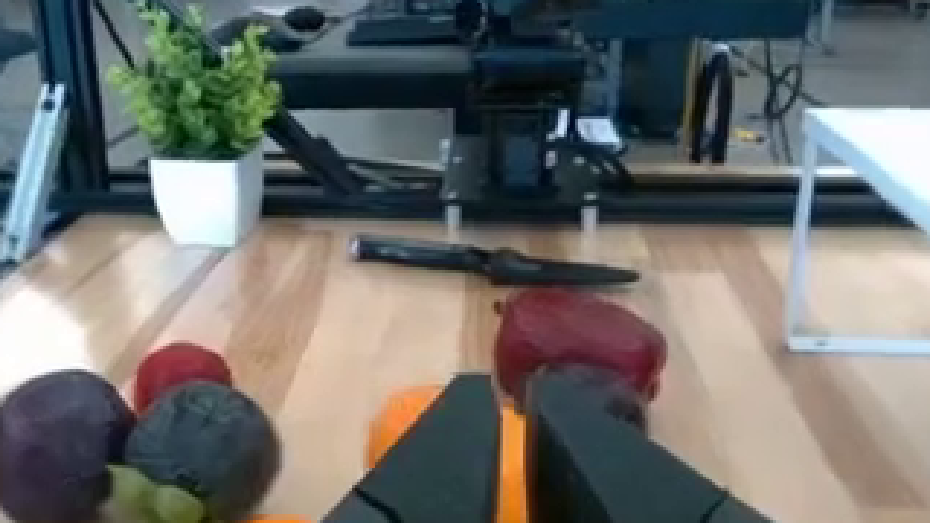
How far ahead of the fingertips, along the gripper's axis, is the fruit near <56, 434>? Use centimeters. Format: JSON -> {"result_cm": 22.9}
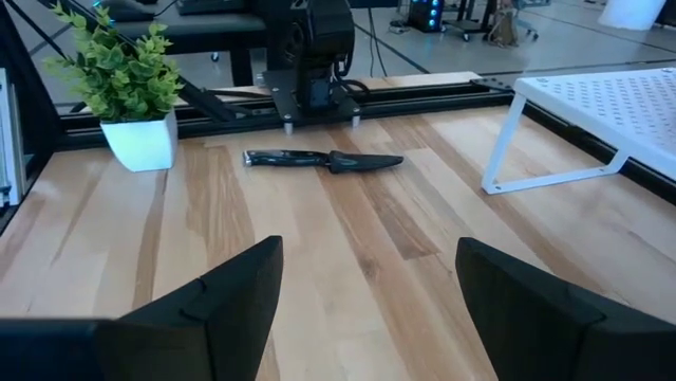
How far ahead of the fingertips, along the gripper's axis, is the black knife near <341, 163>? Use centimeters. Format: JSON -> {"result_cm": 31.8}
